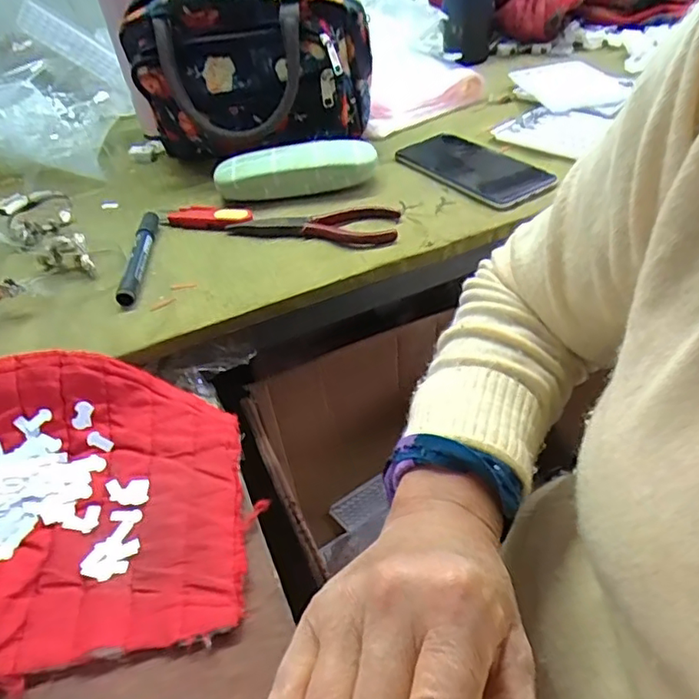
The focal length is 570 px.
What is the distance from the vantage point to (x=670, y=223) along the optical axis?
0.229 metres

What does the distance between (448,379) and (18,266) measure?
411 millimetres

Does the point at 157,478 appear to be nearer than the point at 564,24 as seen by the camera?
Yes

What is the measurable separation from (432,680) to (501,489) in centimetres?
11.4

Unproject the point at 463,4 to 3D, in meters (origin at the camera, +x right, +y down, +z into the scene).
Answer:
(0.158, -0.477, 0.793)

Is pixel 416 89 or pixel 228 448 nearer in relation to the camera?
pixel 228 448

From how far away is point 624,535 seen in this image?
0.230 meters

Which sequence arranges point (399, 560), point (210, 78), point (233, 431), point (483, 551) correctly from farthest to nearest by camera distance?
1. point (210, 78)
2. point (233, 431)
3. point (483, 551)
4. point (399, 560)

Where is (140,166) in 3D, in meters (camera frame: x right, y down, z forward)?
(-0.248, -0.217, 0.680)

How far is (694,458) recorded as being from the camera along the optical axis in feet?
0.686

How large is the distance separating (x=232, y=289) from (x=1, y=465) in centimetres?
20.0

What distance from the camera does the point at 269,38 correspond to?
56.9 cm

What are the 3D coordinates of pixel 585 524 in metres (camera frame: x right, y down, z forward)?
(0.107, 0.079, 0.259)

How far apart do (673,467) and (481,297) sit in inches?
7.41

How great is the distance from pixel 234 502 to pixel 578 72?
2.191 ft

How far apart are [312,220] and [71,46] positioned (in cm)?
54.9

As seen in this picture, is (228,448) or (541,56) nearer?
(228,448)

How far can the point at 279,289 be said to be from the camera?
0.448 m

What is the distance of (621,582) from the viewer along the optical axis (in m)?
0.231

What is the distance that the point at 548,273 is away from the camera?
33.7 cm

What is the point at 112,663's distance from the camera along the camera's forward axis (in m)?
0.292

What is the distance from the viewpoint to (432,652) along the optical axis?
18.3 centimetres

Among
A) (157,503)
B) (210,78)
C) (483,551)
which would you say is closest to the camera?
(483,551)
